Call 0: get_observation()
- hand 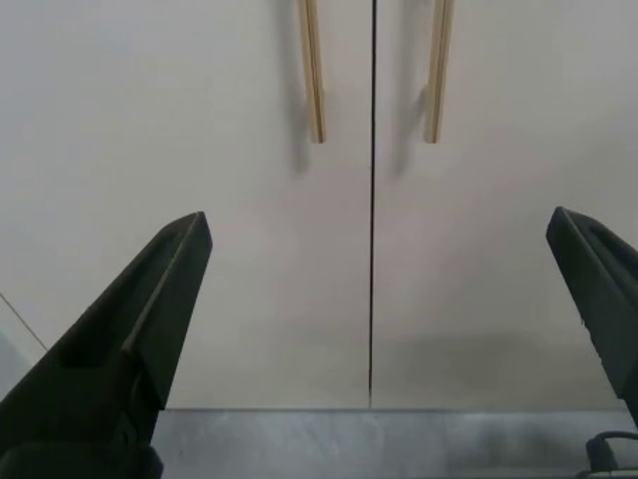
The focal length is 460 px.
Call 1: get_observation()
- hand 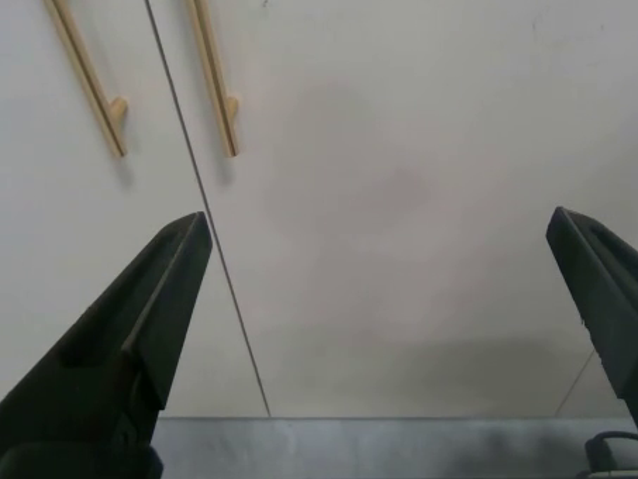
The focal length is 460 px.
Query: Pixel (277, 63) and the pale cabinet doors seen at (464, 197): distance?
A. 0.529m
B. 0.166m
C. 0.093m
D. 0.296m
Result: B. 0.166m
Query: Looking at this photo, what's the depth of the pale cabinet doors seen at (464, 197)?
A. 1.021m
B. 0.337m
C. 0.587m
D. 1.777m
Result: B. 0.337m
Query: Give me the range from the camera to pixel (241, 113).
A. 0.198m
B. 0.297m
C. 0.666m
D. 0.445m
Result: B. 0.297m
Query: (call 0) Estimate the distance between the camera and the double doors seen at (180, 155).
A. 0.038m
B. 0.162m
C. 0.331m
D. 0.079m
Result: C. 0.331m
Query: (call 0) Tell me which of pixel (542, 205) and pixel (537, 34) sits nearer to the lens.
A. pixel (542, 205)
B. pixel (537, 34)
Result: B. pixel (537, 34)
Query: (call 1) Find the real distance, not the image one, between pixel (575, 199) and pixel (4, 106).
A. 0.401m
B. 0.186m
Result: A. 0.401m
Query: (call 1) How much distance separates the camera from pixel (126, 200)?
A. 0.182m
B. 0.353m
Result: B. 0.353m
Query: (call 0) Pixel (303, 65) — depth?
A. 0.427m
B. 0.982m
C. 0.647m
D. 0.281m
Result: D. 0.281m
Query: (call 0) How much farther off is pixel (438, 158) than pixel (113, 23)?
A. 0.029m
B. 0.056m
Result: B. 0.056m
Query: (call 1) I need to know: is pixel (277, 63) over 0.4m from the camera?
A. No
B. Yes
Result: A. No
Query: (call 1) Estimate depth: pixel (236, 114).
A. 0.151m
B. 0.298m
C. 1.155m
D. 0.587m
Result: B. 0.298m
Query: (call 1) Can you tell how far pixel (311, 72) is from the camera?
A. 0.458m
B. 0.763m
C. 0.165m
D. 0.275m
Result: D. 0.275m
